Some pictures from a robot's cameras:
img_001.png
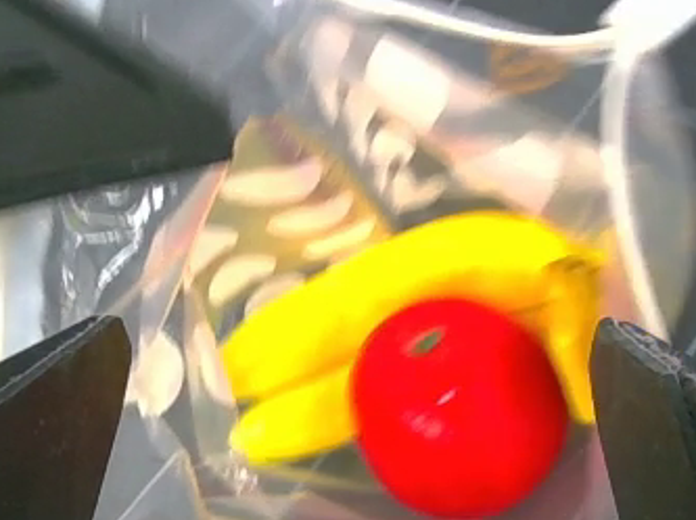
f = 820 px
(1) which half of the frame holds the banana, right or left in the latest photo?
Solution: right
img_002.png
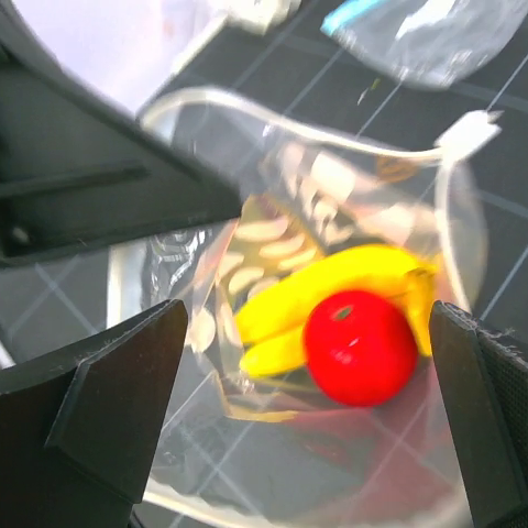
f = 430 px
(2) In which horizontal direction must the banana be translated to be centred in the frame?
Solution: left
